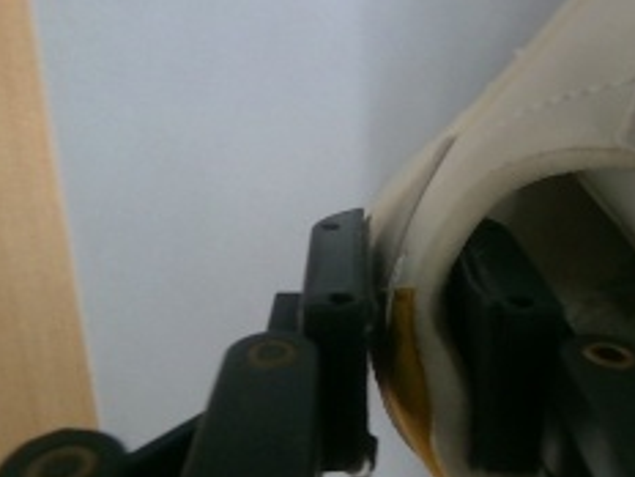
1. What's the camera's distance to the surface at (442, 234)?
A. 82 millimetres B. 47 millimetres C. 143 millimetres D. 27 millimetres
A.
2. Please tell me the depth of the surface at (504, 261) as seen from the camera.
A. 83 millimetres B. 141 millimetres C. 28 millimetres D. 48 millimetres
A.
3. The surface at (488, 190) vs the surface at (307, 212): is the first one farther from the camera?
A. Yes B. No
B.
4. what is distance of the surface at (488, 420) to the camera
A. 46 millimetres B. 76 millimetres
B.
5. Along the viewing direction, how far away is the surface at (50, 289)?
A. 22 millimetres B. 171 millimetres C. 86 millimetres D. 43 millimetres
B.
